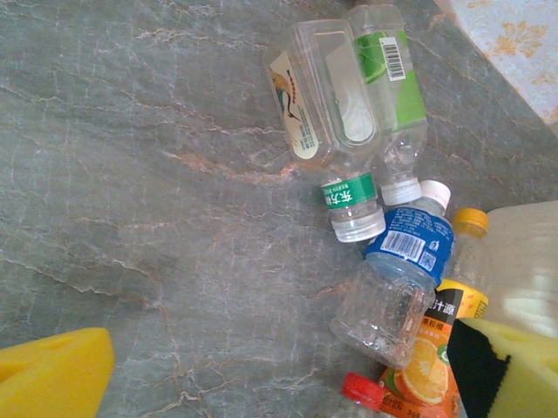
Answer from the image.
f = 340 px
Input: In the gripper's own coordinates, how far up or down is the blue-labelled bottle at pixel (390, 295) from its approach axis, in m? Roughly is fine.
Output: 0.10m down
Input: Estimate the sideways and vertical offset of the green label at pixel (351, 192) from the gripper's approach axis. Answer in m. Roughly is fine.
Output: 0.05m to the right / 0.03m down
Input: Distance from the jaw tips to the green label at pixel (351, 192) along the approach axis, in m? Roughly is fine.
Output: roughly 0.17m
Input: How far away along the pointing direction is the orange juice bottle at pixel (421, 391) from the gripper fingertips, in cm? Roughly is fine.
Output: roughly 11cm
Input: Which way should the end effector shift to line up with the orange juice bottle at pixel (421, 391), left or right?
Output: right
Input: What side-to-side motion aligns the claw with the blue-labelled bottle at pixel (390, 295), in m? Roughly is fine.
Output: 0.08m to the right
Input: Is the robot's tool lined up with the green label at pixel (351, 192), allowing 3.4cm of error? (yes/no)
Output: no
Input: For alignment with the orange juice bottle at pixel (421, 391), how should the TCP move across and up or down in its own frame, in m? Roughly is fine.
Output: 0.11m to the right / 0.17m down
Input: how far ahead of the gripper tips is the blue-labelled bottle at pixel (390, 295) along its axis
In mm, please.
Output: roughly 133mm
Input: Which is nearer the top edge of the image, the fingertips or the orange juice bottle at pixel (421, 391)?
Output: the fingertips
